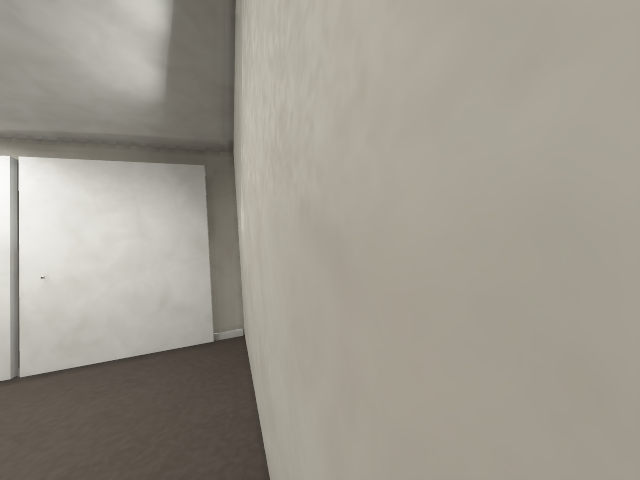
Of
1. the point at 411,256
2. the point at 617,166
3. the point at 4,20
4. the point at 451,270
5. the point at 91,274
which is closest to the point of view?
the point at 617,166

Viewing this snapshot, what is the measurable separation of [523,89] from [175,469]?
74.83 inches

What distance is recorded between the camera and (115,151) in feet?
10.25

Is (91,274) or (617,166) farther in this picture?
(91,274)

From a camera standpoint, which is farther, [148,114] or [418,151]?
[148,114]

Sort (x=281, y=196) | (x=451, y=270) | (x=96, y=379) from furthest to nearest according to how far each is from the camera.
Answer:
(x=96, y=379)
(x=281, y=196)
(x=451, y=270)

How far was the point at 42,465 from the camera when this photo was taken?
1.35m

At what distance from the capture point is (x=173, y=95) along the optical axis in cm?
232.3

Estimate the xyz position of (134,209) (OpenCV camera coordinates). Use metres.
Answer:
(-2.328, -0.383, 3.014)

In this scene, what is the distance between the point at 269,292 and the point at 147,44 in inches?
85.94

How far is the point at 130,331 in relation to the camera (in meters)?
2.89

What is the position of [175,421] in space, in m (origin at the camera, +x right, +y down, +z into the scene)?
(-0.987, 1.239, 1.640)

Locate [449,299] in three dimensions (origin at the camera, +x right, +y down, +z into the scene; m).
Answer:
(0.073, 0.033, 0.135)

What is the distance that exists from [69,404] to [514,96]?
3163 millimetres

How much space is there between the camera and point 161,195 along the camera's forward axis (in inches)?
123.17

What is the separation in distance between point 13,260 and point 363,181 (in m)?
4.17

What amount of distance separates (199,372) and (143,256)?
163.3cm

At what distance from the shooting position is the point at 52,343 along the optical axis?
2.65m

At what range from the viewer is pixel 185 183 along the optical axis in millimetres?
3237

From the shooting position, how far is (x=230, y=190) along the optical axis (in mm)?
3572

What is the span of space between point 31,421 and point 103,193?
2.28 m

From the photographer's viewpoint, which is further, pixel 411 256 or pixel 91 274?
pixel 91 274

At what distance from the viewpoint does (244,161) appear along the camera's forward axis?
1577 millimetres
